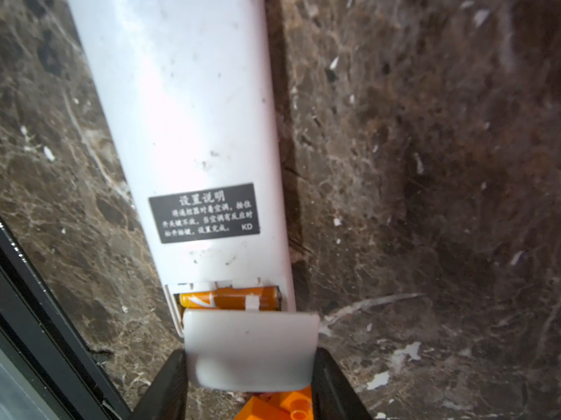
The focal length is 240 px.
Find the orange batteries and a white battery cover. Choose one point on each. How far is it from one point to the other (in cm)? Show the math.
Orange batteries: pixel (229, 298), depth ≈ 9.7 cm
White battery cover: pixel (250, 348), depth ≈ 8.8 cm
Difference across the image ≈ 1.7 cm
Depth difference = 9.7 - 8.8 = 0.9 cm
Total distance = √(difference across the image² + depth difference²) = √(1.7² + 0.9²) = 1.9 cm
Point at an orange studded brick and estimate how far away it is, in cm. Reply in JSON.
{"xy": [277, 412], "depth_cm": 13.0}
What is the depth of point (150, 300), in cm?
12.6
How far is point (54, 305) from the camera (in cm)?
13.3
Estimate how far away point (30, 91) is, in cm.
9.3
